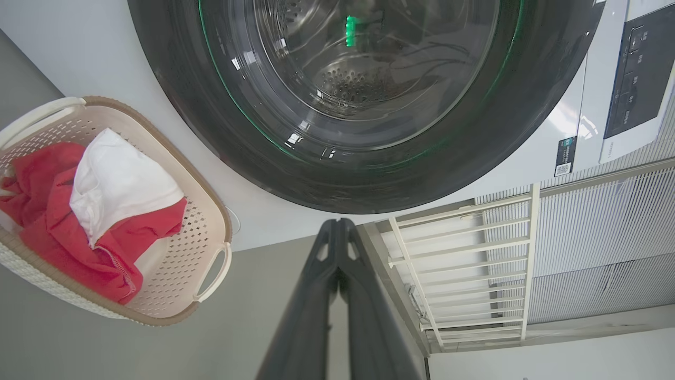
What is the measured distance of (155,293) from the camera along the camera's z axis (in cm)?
38.7

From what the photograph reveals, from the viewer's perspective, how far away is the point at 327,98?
37.9 centimetres

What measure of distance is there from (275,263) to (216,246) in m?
0.38

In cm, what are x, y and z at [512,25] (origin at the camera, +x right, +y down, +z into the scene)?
(18.6, -16.8, 26.4)

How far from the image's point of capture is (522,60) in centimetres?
27.4

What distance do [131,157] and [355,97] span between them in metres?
0.31

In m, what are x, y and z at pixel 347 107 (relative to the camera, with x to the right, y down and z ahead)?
(0.015, -0.112, 0.382)

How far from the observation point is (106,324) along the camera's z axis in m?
0.36

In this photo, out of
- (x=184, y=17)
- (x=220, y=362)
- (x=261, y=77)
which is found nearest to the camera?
(x=184, y=17)

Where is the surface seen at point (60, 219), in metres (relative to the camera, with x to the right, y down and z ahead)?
(-0.315, 0.040, 0.279)

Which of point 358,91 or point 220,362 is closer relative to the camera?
point 358,91

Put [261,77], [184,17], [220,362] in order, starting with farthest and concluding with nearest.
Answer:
[220,362], [261,77], [184,17]

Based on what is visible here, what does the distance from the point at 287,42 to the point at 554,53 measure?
0.31m

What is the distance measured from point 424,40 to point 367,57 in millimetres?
73

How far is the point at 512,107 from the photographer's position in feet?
0.95

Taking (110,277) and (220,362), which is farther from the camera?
(220,362)

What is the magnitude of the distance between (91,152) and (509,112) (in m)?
0.49

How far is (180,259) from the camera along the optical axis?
43.5 centimetres

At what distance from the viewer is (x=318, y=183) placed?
383mm

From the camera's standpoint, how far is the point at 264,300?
0.69m

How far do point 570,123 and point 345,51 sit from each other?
1.028 feet

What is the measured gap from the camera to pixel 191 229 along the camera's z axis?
0.46 m

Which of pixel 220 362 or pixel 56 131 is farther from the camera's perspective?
pixel 220 362
